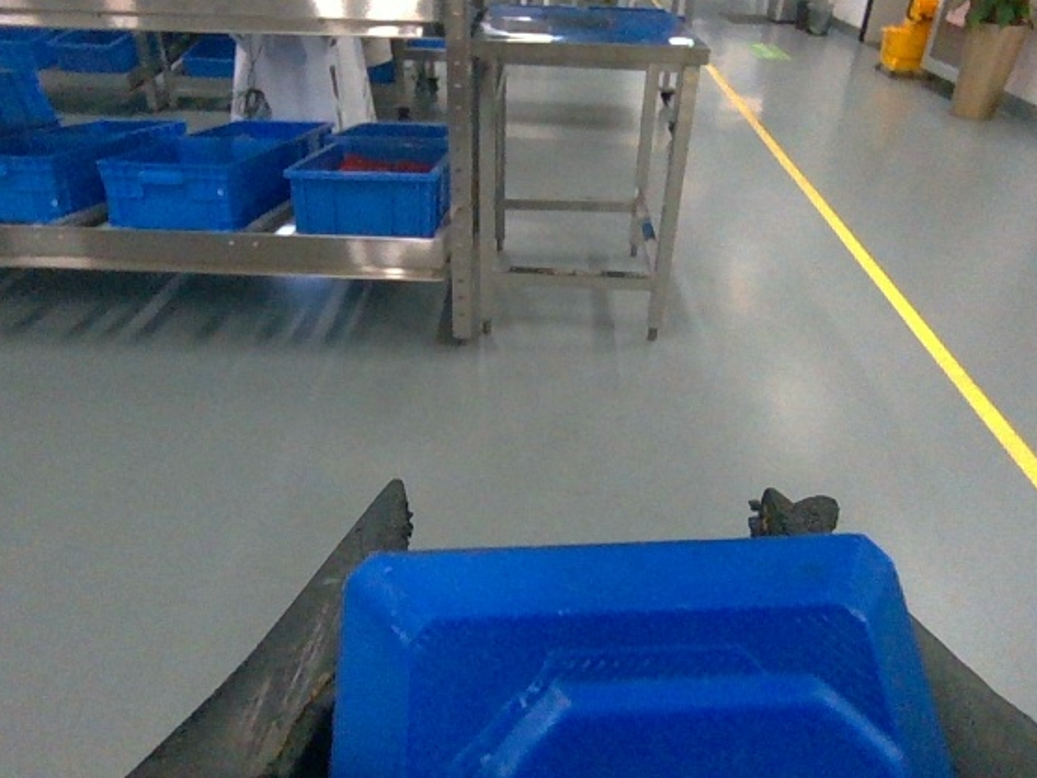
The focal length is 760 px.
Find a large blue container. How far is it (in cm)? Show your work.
Pixel: (747, 657)
Opposite edges: (341, 657), (918, 657)
Span in the image = 918 - 341 = 577 px
Physical span: about 4.8 cm
Depth = focal length * physical span / span in the image = 760 * 4.8 / 577 = 6.3 cm
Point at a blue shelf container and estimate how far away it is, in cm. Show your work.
Pixel: (337, 201)
Opposite edges: (290, 184), (443, 189)
Span in the image = sqrt((443 - 290)^2 + (189 - 184)^2) = 153 px
Physical span: about 35.3 cm
Depth = focal length * physical span / span in the image = 760 * 35.3 / 153 = 175.3 cm
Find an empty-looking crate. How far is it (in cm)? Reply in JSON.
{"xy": [215, 181], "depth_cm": 177.8}
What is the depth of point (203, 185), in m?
1.783
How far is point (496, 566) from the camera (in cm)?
6.4
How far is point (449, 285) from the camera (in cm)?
238.5
